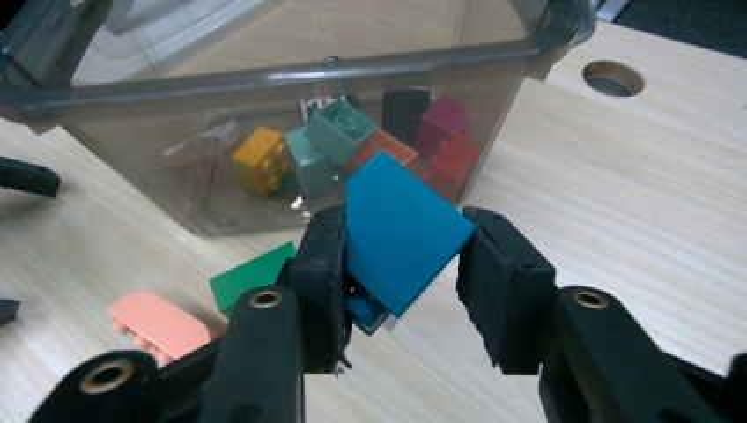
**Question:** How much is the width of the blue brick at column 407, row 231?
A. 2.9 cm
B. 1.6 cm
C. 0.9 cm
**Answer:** A.

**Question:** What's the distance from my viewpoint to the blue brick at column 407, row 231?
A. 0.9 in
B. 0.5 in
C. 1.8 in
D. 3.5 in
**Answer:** D.

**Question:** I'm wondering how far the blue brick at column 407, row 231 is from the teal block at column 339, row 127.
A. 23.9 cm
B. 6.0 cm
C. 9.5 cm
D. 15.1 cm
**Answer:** C.

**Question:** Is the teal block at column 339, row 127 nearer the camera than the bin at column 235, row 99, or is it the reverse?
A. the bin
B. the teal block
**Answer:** A.

